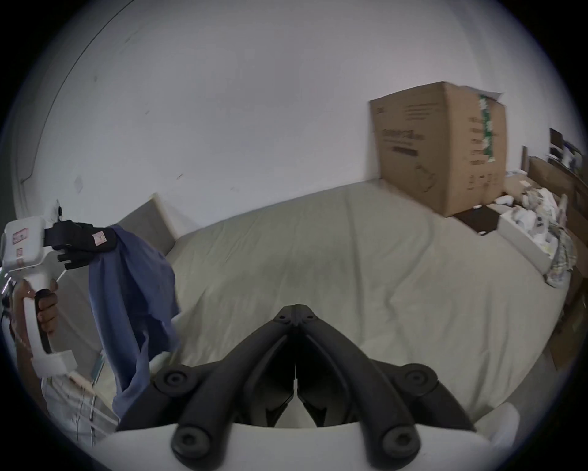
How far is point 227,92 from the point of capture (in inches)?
28.09

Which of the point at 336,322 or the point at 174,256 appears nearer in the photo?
the point at 336,322

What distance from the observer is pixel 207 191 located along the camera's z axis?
3.320ft

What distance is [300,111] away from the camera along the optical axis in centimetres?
80.9

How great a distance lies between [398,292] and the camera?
344 millimetres

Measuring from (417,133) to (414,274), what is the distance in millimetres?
563

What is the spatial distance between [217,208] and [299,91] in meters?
0.884

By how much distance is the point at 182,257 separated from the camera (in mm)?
813

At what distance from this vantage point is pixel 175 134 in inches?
31.38

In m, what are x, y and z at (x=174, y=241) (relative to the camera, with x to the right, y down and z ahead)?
(-0.879, 0.041, 1.082)

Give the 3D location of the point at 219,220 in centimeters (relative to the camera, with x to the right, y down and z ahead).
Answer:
(-50.8, -10.5, 112.0)

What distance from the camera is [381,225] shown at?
1.879ft

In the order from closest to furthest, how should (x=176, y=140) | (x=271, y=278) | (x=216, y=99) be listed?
1. (x=271, y=278)
2. (x=216, y=99)
3. (x=176, y=140)

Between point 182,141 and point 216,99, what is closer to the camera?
point 216,99

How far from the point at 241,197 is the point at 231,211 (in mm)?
126

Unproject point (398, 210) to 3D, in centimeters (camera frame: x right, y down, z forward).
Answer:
(42.7, -10.2, 62.3)

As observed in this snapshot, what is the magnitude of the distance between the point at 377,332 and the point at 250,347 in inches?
12.72

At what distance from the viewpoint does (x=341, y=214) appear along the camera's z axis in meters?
0.724

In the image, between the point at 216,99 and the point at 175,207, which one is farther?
the point at 175,207

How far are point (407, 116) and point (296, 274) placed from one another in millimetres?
778

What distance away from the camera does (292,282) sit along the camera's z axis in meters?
0.475

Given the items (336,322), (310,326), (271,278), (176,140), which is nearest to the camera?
(310,326)

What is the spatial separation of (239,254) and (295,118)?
0.780 meters
